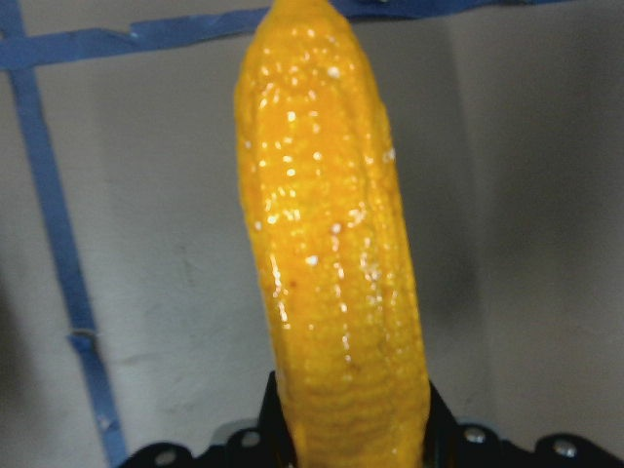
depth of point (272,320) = 11.1 centimeters.
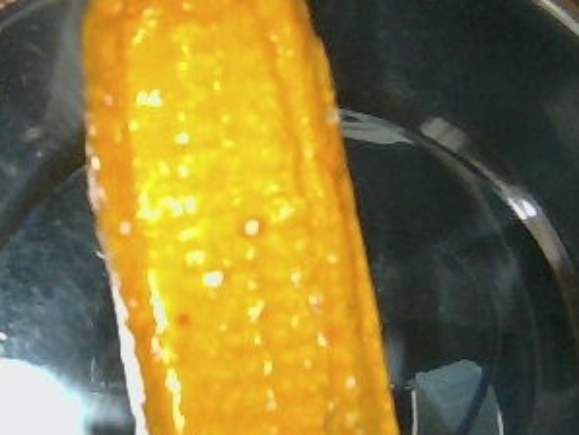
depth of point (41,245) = 18.5 centimeters.
